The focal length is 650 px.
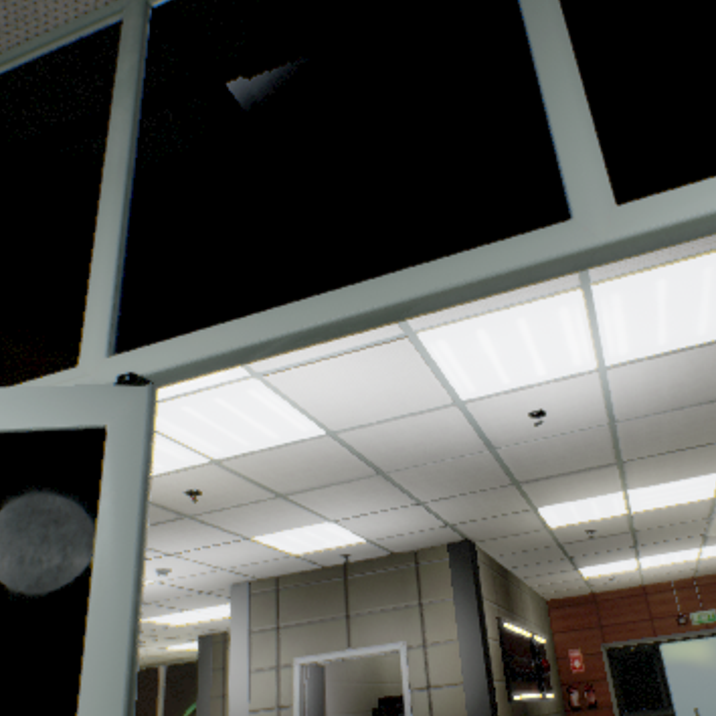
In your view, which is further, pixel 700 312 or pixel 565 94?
pixel 700 312

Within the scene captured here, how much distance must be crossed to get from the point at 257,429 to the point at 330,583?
4.41m

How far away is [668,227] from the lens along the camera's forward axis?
106 centimetres

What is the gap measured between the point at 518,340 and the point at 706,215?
9.27ft

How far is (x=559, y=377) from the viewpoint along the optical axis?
14.0 feet

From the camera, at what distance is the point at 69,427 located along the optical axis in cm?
137

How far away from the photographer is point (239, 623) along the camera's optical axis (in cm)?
861

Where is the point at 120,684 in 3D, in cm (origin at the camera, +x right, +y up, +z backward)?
(-41, -57, -112)

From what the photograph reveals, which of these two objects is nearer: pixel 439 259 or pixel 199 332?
pixel 439 259

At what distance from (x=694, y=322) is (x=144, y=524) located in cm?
351

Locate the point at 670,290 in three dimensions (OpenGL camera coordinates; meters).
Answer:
(1.73, 0.37, -3.45)

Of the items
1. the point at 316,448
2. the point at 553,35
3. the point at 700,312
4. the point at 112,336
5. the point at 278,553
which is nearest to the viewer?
the point at 553,35

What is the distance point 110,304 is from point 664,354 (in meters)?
3.60

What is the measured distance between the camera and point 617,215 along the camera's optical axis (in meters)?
1.11

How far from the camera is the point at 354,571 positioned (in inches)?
327

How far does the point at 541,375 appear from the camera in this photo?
4215mm

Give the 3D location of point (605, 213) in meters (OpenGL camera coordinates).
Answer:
(0.43, 0.25, -1.12)

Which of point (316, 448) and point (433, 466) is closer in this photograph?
point (316, 448)

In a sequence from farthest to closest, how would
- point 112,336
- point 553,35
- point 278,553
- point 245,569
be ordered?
point 245,569 > point 278,553 > point 112,336 > point 553,35

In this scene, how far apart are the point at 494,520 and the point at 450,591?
1.19m

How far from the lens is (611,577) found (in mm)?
11004

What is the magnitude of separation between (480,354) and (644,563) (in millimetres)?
8152

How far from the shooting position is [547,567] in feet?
31.9
